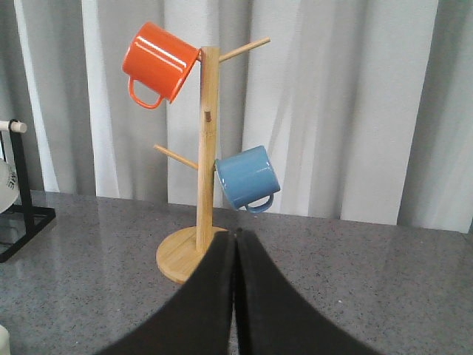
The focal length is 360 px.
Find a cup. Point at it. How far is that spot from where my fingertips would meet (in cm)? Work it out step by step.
Where the fingertips would meet: pixel (243, 268), depth ≈ 11.7 cm
Cup: pixel (160, 61), depth ≈ 41.3 cm
Forward = object depth − fingertip depth = 41.3 − 11.7 = 29.6 cm
Right of the fingertips ≈ -8.7 cm
Down from the fingertips ≈ -15.4 cm
Distance = √(forward² + right² + down²) = √(29.6² + (-8.7)² + (-15.4)²) = 34.5 cm
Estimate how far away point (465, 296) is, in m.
0.480
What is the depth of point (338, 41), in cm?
55.5
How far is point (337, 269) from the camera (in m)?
0.519
